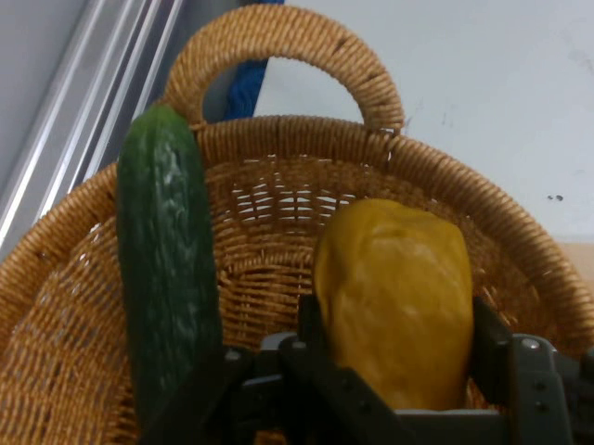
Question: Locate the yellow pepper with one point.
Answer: x=394, y=297

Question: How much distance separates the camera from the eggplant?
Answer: not in the image

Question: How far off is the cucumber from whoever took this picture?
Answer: around 211mm

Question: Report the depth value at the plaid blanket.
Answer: not in view

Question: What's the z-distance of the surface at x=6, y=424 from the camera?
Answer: around 259mm

